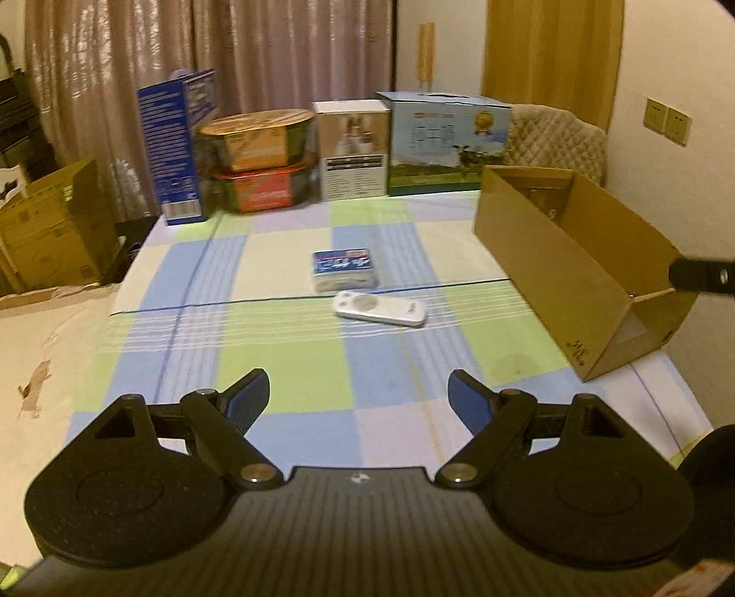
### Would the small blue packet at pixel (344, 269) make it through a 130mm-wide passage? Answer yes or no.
yes

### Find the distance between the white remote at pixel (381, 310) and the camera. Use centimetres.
I'd say 41.5cm.

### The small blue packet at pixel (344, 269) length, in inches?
That's around 3.1in.

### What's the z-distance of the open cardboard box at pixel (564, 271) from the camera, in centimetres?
That's 34.7cm.

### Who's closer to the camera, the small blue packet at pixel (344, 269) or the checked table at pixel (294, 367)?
Closer: the checked table

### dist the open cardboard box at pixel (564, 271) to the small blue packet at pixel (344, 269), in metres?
Straight line: 0.276m.

